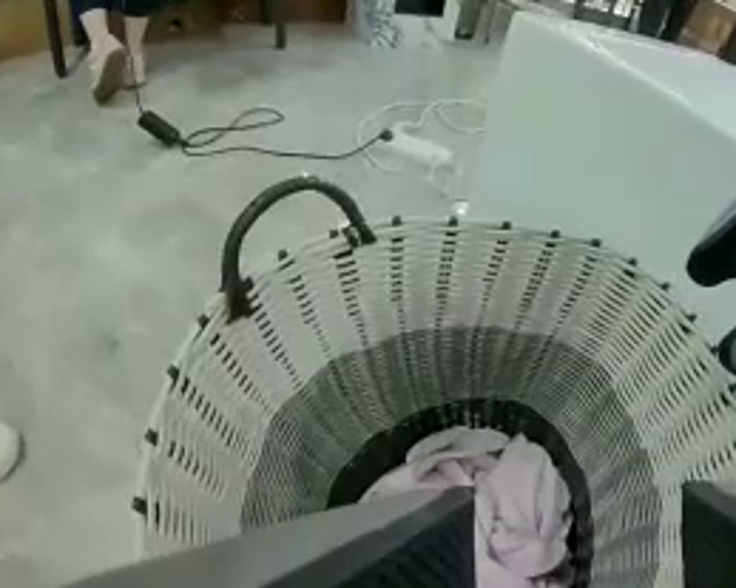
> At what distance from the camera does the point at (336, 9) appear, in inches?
89.1 in
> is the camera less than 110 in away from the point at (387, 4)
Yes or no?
yes
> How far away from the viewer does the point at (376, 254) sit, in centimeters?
38.4 cm
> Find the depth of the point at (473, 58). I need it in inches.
80.8 in
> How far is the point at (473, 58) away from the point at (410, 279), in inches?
82.2 in
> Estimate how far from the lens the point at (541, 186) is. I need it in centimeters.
42.2 cm
